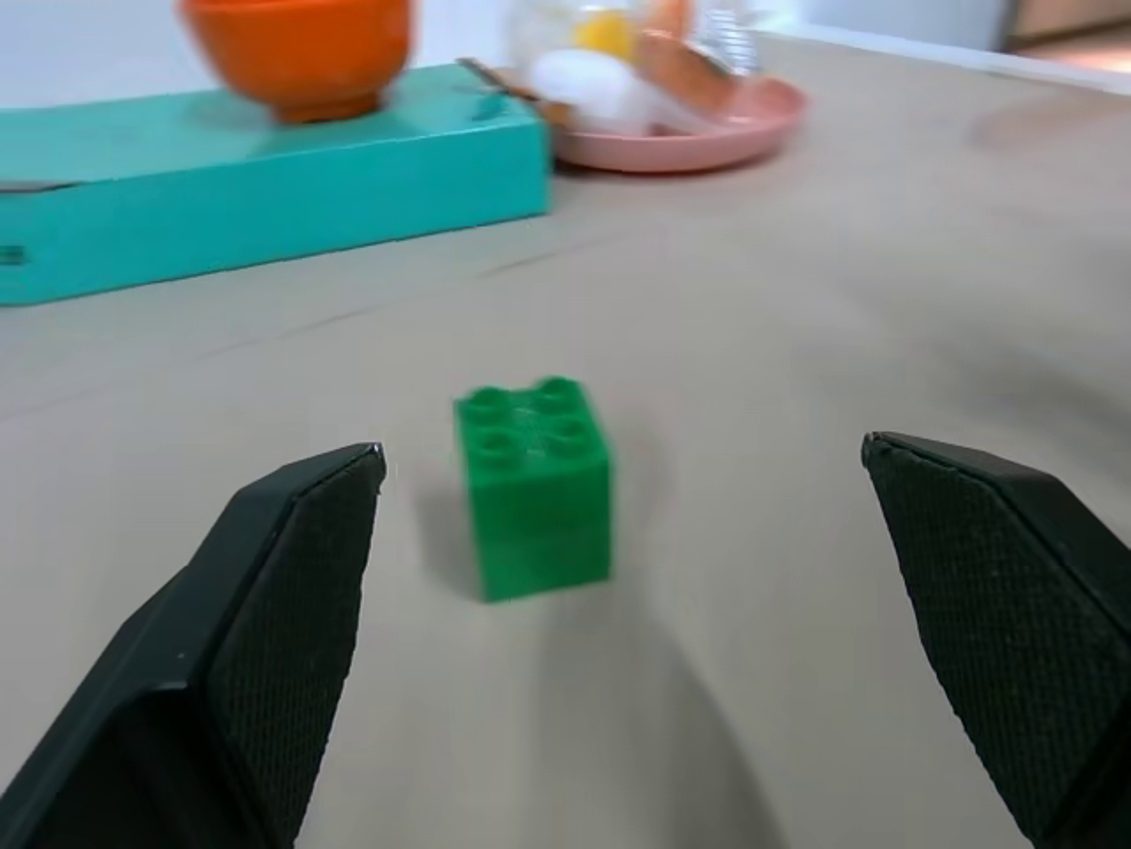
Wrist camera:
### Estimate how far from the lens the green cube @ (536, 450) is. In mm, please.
~152 mm

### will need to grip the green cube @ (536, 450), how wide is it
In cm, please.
~3 cm

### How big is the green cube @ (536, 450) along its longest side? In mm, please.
~47 mm

